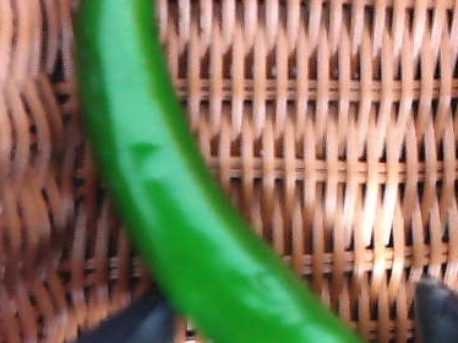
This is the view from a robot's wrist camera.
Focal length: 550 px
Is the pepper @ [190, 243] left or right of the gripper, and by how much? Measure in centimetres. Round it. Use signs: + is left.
2
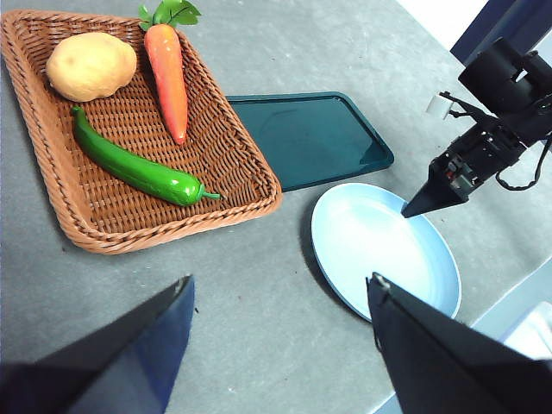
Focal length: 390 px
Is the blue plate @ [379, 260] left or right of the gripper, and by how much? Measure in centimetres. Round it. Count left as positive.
-12
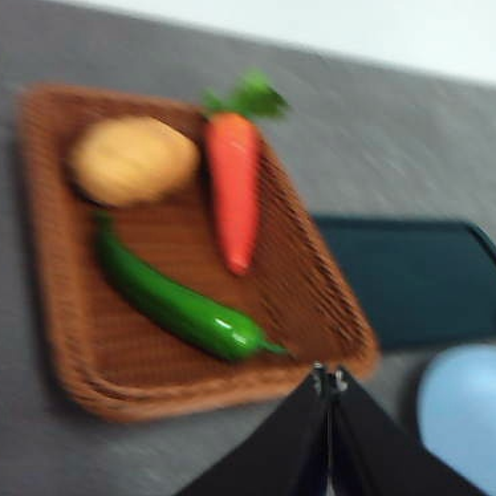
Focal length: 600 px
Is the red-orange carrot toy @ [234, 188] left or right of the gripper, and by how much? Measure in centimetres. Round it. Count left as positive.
8
